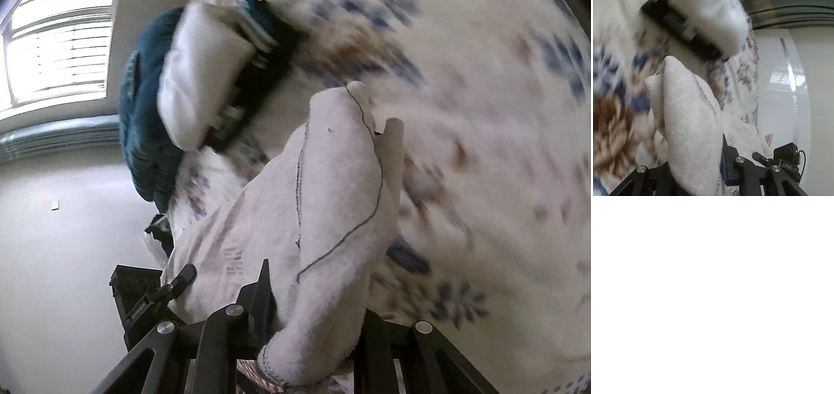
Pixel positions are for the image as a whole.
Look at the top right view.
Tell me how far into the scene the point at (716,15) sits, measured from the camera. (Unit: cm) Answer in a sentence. From where the picture was taken, the point at (716,15) is about 27.0 cm away.
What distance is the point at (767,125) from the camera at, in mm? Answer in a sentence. The point at (767,125) is at a depth of 954 mm.
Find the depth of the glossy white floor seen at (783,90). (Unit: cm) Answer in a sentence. The glossy white floor seen at (783,90) appears at a camera distance of 99.9 cm.
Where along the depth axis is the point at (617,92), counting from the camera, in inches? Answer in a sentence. The camera is separated from the point at (617,92) by 7.1 in.
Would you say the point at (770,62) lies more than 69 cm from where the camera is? yes
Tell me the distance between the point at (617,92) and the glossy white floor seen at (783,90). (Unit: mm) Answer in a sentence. The glossy white floor seen at (783,90) lies at a distance from the point at (617,92) of about 1183 mm.
